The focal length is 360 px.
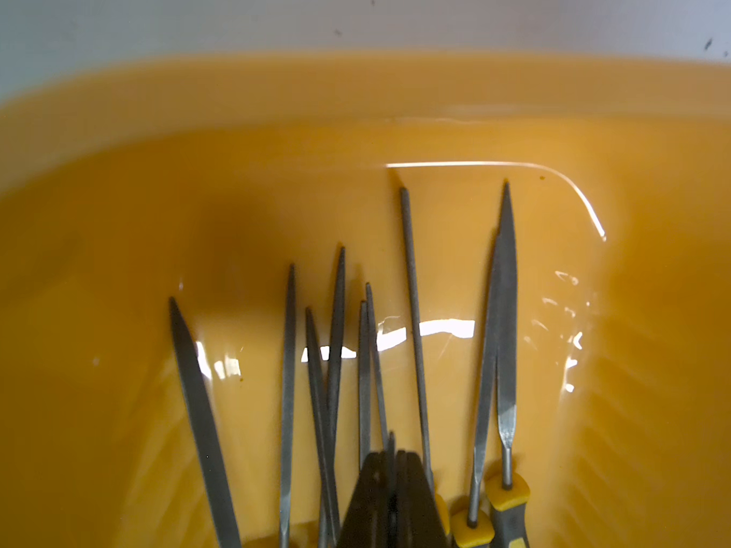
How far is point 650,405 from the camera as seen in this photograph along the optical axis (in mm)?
111

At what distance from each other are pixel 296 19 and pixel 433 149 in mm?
44

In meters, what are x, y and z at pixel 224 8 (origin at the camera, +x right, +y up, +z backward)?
(-0.032, 0.057, -0.085)

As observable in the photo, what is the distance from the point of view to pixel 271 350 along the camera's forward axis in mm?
116

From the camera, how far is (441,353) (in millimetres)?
125

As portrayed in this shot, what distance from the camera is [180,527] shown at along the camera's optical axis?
0.367 ft

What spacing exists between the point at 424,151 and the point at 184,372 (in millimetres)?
90

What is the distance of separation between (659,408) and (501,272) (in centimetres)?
6.5

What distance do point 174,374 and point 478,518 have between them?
130 millimetres

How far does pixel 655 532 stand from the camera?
11.5 centimetres

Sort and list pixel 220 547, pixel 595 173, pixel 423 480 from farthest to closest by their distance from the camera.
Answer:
1. pixel 220 547
2. pixel 595 173
3. pixel 423 480

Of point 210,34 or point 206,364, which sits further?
point 206,364

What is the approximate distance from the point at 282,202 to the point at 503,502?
13.6cm

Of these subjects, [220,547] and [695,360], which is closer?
[695,360]

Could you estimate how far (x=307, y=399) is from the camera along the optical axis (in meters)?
0.12

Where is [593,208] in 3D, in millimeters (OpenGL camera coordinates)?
(74, 20, -111)

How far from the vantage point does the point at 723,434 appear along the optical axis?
91mm

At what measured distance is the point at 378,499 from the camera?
0.08 meters

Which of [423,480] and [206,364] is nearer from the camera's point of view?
[423,480]

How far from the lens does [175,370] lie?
109 mm

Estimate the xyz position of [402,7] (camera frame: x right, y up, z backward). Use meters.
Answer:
(0.010, 0.062, -0.088)

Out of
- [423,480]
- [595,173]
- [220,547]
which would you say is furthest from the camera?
[220,547]

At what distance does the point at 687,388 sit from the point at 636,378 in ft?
0.06
